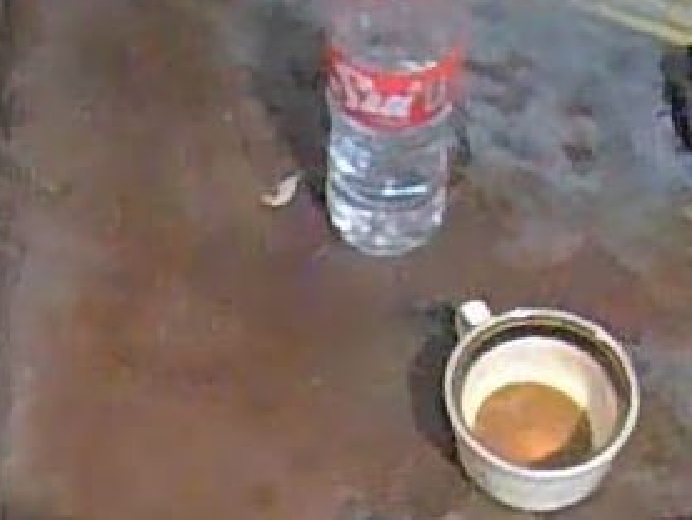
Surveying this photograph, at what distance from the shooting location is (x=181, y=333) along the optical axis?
2.777 ft

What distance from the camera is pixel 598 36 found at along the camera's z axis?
3.082 ft

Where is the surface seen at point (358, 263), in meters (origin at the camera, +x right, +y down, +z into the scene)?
(0.007, 0.002, 0.850)

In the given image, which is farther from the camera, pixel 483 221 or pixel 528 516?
pixel 483 221

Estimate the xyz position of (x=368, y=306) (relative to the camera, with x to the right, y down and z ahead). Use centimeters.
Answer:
(1.3, 2.6, 83.6)

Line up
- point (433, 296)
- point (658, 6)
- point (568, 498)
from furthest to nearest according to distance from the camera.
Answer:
1. point (658, 6)
2. point (433, 296)
3. point (568, 498)

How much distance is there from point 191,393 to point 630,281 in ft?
0.85

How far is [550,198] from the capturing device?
87.8 centimetres

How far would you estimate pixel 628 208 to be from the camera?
2.878 ft

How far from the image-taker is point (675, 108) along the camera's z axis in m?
0.90

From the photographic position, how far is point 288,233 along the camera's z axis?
860 millimetres

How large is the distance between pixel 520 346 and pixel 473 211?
124mm

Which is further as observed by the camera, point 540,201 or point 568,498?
point 540,201

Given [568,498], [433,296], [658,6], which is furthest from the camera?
[658,6]

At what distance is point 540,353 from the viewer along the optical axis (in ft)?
2.52

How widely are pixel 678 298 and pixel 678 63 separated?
0.561 feet

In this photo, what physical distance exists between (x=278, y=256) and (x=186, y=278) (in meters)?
0.06

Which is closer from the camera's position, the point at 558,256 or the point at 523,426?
the point at 523,426

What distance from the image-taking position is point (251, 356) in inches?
32.88

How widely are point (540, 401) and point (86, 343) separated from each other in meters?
0.27

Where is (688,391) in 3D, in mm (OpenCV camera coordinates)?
(186, 71, 803)

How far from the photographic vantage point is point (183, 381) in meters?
0.84

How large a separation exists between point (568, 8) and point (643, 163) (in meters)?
0.12
